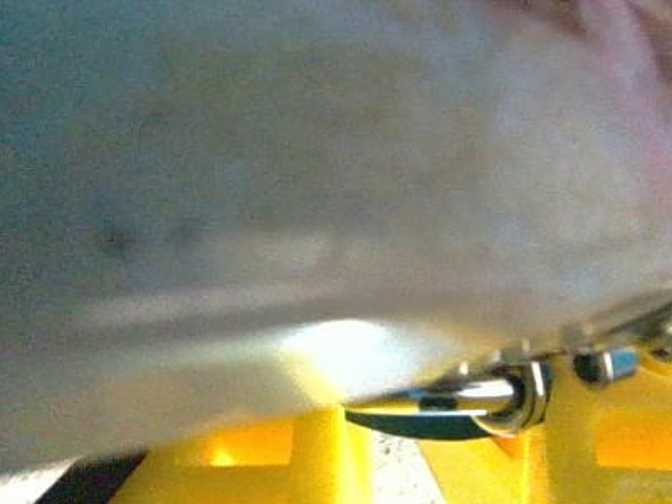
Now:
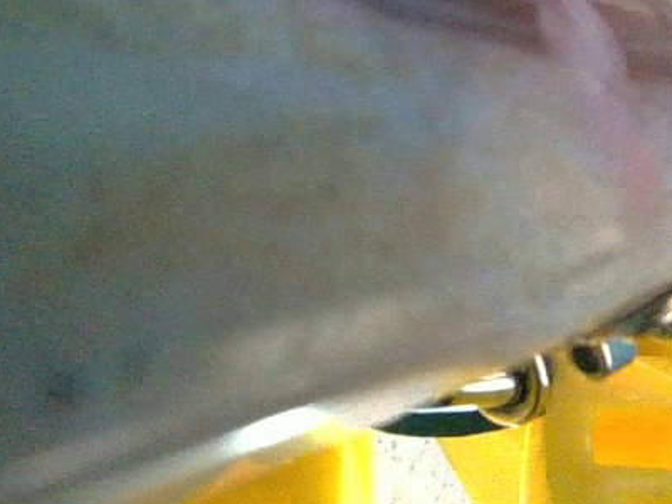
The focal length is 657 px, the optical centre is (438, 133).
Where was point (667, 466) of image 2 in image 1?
on the gripper
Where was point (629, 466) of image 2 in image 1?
on the gripper
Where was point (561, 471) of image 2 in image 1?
on the gripper
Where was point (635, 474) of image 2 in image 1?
on the gripper
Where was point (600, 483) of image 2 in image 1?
on the gripper
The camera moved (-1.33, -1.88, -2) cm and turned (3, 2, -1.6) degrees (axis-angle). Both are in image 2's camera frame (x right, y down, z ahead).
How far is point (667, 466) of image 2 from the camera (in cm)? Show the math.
Same point in image 1: it moves with the camera, so can't triangulate
Estimated depth ≈ 6.7 cm
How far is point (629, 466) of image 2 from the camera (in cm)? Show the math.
Same point in image 1: it moves with the camera, so can't triangulate
Estimated depth ≈ 6.5 cm
